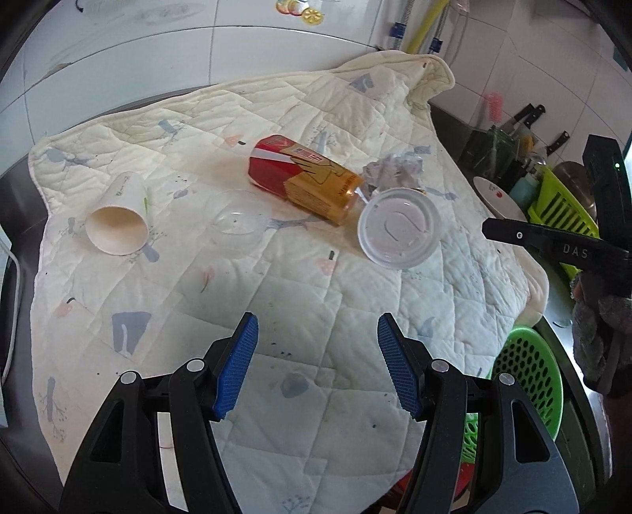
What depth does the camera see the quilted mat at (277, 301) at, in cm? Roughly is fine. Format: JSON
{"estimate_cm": 22}
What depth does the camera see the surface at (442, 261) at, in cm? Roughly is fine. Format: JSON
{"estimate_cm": 30}
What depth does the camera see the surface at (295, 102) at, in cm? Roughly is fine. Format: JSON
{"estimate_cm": 37}
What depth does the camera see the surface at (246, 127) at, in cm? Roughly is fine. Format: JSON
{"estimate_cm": 35}
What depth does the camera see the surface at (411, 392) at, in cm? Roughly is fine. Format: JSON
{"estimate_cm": 7}
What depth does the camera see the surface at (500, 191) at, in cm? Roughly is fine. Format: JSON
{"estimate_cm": 51}
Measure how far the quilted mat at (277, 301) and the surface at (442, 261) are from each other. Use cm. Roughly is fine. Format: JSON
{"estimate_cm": 22}
